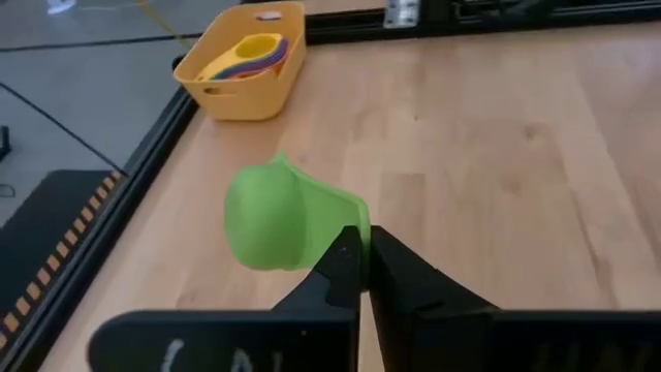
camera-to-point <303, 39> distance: 51.9 cm
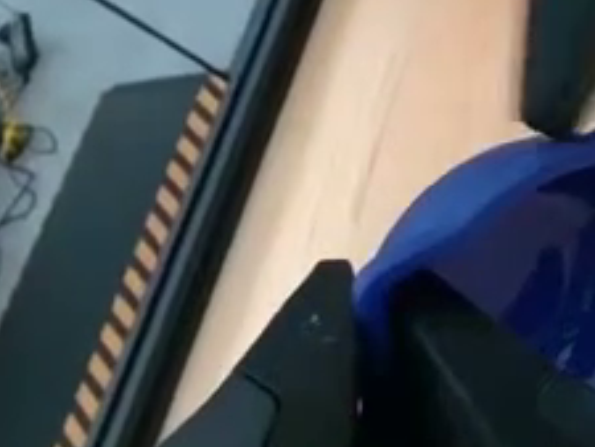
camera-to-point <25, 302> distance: 202.0 cm
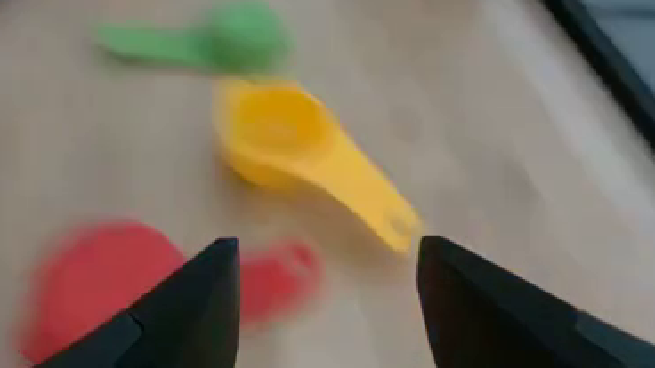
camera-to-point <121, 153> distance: 32.9 cm
